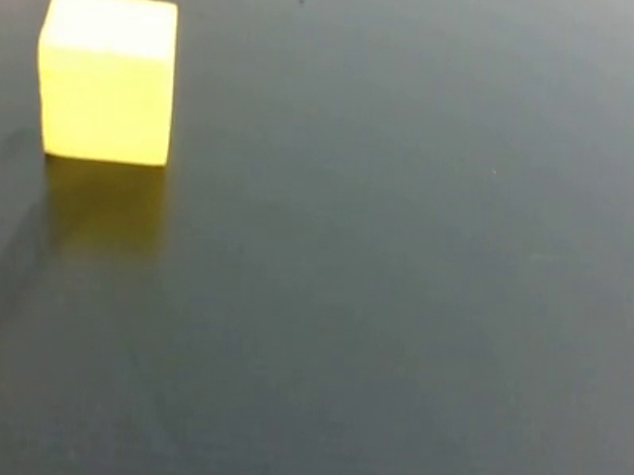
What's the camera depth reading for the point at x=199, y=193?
25.2 centimetres.
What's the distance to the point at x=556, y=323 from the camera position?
23.3 centimetres.
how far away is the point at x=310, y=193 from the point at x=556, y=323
7.3 centimetres.
